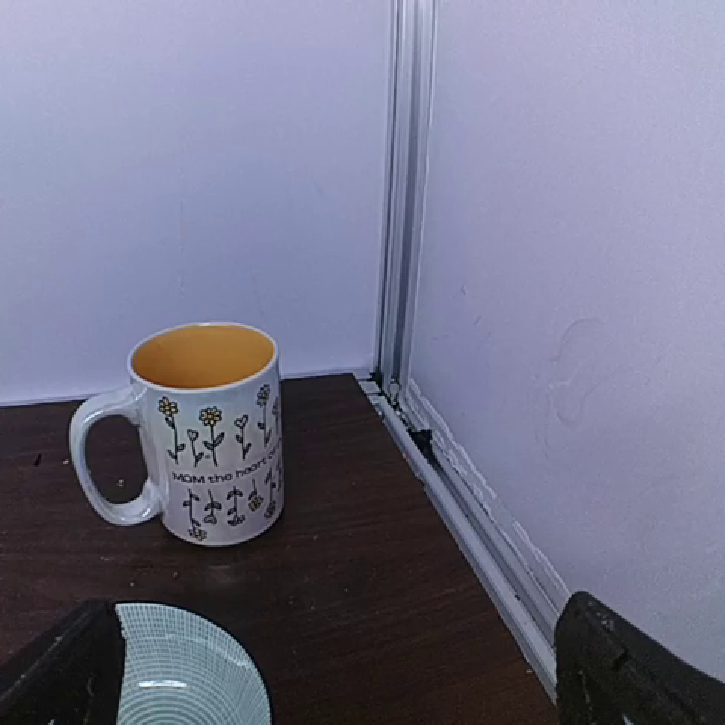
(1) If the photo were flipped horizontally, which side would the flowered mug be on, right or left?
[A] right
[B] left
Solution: A
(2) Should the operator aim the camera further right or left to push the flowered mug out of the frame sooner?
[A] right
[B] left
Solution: A
